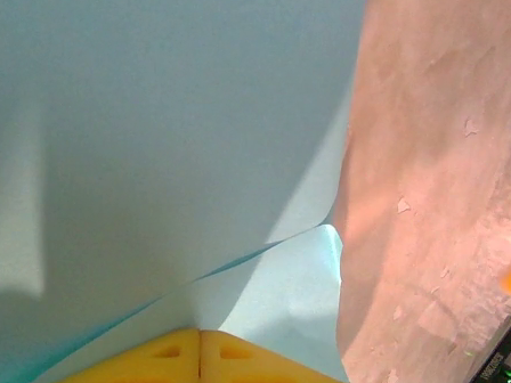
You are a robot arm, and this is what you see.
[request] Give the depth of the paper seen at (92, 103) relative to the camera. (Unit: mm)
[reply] Around 63 mm
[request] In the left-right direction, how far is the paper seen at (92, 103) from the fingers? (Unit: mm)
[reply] Left by 15 mm
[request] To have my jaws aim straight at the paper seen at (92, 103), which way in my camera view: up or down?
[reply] Up
